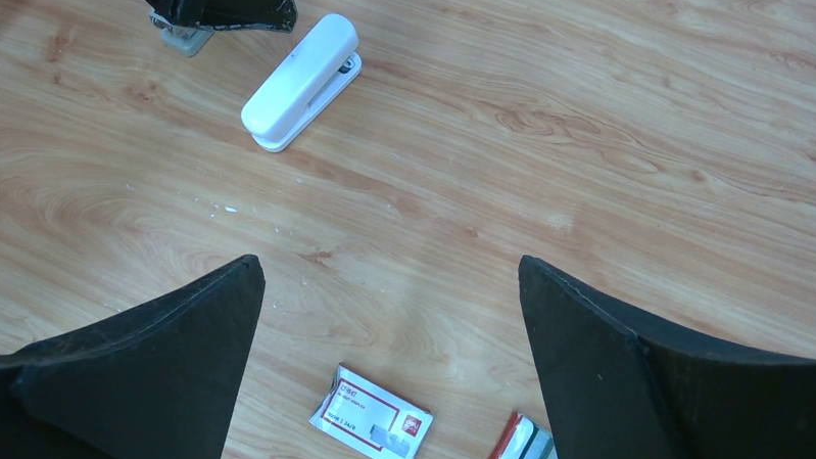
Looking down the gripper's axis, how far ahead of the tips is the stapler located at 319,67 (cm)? About 19.0 cm along the axis.
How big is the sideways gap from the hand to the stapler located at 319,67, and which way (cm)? Around 4.5 cm to the left.
